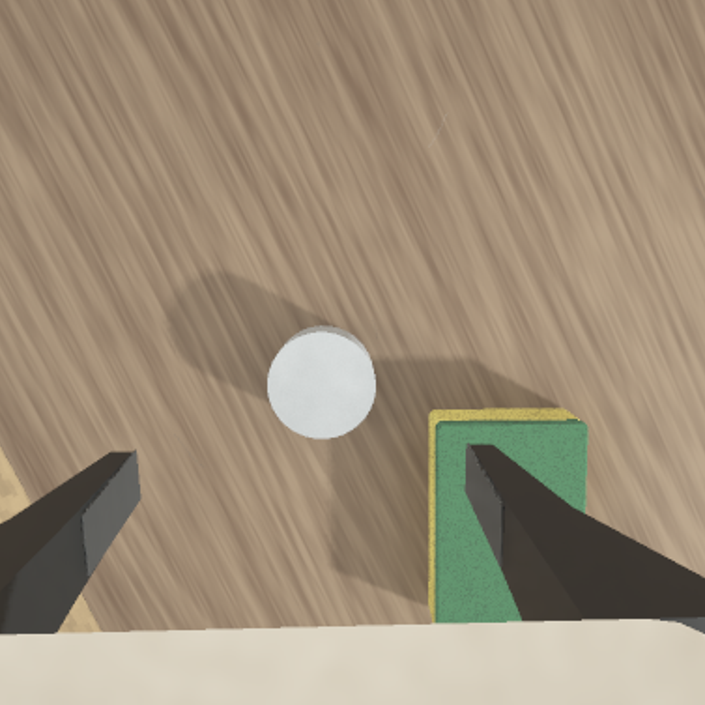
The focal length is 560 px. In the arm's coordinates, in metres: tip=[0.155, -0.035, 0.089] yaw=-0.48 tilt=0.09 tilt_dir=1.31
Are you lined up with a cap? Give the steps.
Cap: pixel (322, 382)
Spot straight below the gripper: (322, 379)
Offset right in the image ≈ 0.000 m
Offset up in the image ≈ -0.001 m
Image right, in the arm's axes = (cos(yaw), sin(yaw)) = (cos(-0.48), sin(-0.48)) = (0.887, -0.462)
Image up, in the arm's axes = (-sin(yaw), cos(yaw)) = (0.462, 0.887)
Move = offset right · image right + offset up · image up = 0.000 · (0.887, -0.462) + (-0.001) · (0.462, 0.887) = (0.000, -0.001) m
Goal = tip + move = (0.155, -0.035) + (0.000, -0.001) = (0.155, -0.036) m
Length of the move = √(0.000² + (-0.001)²) = 0.001 m
Lined up (within 0.02 m)? 0.001 < 0.02, so yes
